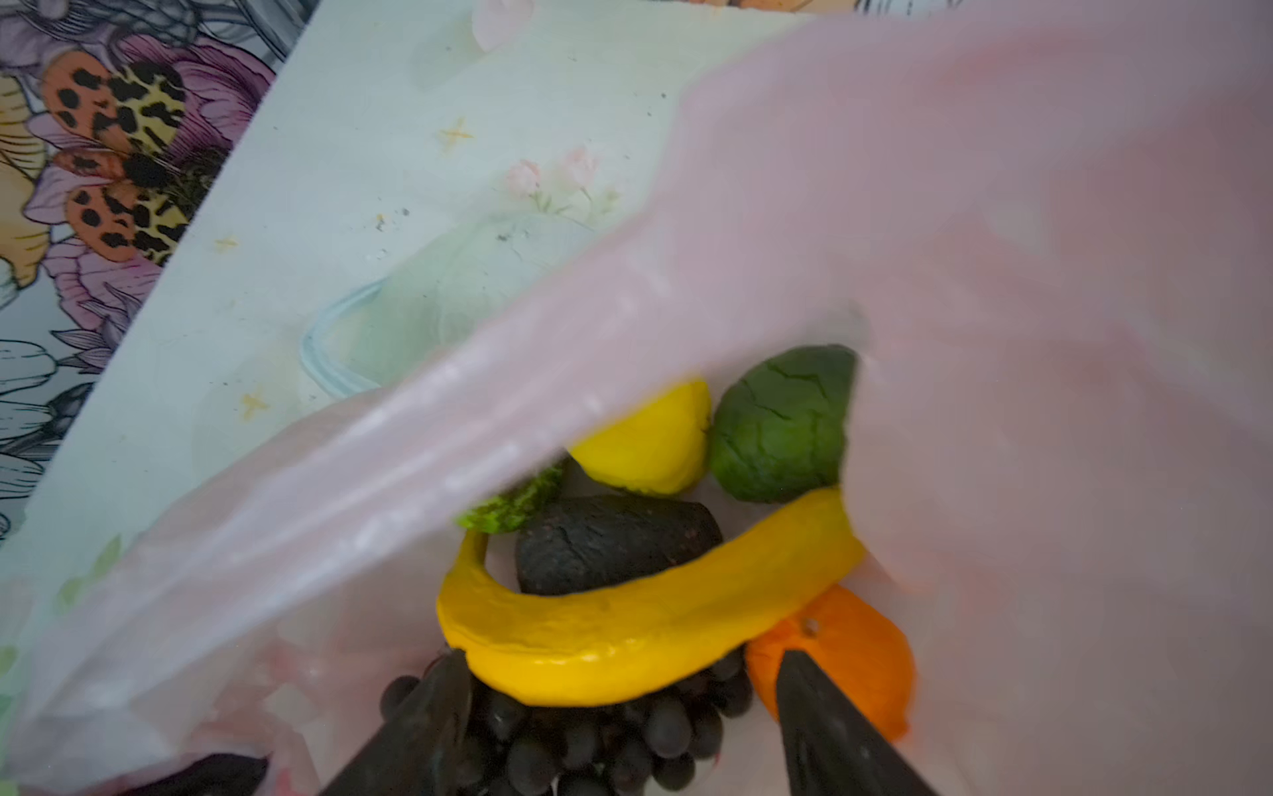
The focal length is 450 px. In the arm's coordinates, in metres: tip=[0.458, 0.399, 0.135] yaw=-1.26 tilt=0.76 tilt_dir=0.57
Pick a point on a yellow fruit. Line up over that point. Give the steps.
Yellow fruit: at (647, 454)
Going straight down, the gripper lands at: (660, 631)
Offset right in the picture ≈ -0.007 m
Offset up in the picture ≈ 0.060 m
Picture right, in the arm's axes = (cos(yaw), sin(yaw)) = (cos(-1.26), sin(-1.26)) = (0.306, -0.952)
Picture up, in the arm's axes = (-sin(yaw), cos(yaw)) = (0.952, 0.306)
Move = offset right · picture right + offset up · picture up = -0.007 · (0.306, -0.952) + 0.060 · (0.952, 0.306) = (0.055, 0.025) m
Target = tip + move = (0.458, 0.399) + (0.055, 0.025) = (0.513, 0.424) m
Distance to move = √(0.055² + 0.025²) = 0.060 m
Lined up already (within 0.02 m)? 0.060 ≥ 0.02, so no
